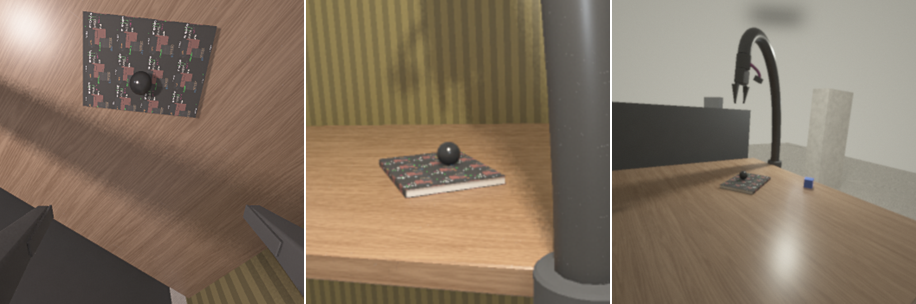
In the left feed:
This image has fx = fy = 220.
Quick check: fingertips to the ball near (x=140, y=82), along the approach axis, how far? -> 294mm.
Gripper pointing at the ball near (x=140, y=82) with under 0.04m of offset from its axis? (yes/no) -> No.
